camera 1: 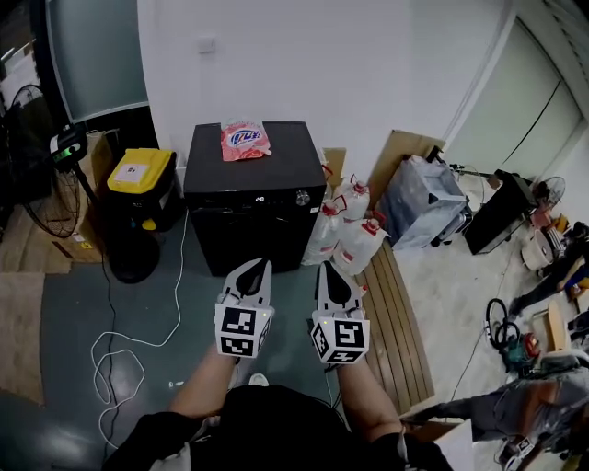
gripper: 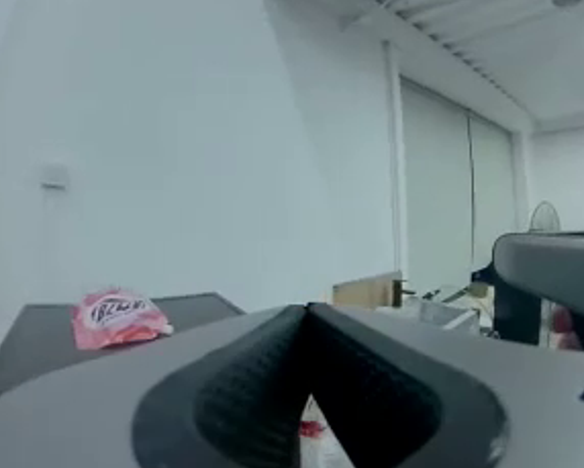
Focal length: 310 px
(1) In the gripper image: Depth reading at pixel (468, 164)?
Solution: 3.15 m
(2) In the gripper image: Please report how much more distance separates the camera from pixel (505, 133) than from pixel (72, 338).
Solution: 3.41 m
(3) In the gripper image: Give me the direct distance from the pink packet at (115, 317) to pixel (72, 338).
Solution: 0.11 m
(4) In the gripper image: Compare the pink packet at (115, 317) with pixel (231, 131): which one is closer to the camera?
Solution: the pink packet at (115, 317)
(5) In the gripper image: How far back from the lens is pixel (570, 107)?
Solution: 3.50 m
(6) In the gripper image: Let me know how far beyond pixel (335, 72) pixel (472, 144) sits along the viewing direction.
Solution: 1.58 m
